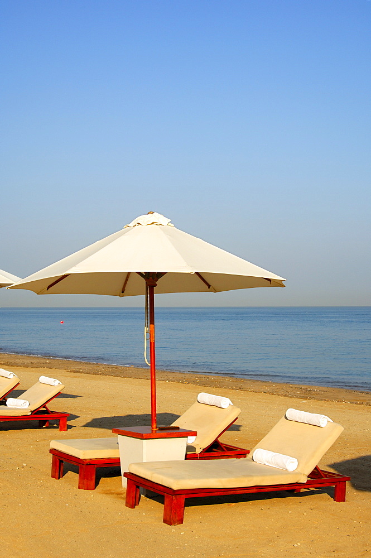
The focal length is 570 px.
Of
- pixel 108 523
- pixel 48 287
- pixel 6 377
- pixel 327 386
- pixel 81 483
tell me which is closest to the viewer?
pixel 108 523

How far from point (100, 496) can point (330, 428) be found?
2.04m

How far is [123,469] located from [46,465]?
53.9 inches

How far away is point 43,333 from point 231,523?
52.4 m

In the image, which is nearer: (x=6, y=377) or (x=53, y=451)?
(x=53, y=451)

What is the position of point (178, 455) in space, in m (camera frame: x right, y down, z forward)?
(-0.06, 1.53, 4.93)

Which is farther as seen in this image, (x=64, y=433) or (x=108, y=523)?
(x=64, y=433)

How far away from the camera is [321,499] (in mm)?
4930

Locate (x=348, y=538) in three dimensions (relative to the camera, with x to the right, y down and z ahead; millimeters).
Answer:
(1136, 1811, 3971)

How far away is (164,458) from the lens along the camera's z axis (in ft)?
15.9

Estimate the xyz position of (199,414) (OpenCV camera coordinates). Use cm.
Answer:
(16, 152, 641)

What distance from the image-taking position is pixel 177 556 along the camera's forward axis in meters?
3.54

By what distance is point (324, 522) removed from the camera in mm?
4309

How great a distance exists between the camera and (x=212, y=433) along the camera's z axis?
19.3 feet

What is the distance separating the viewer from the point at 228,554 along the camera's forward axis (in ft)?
11.8

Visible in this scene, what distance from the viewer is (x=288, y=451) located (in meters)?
4.94

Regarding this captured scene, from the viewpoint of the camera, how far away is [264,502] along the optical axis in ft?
15.7

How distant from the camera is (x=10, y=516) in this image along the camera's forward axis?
13.9ft

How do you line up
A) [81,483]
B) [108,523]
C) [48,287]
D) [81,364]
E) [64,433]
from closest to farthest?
1. [108,523]
2. [81,483]
3. [48,287]
4. [64,433]
5. [81,364]

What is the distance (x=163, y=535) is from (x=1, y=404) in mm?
6308

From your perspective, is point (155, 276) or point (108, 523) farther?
point (155, 276)

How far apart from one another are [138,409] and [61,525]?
6255 mm

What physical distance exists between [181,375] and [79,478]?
46.0 ft
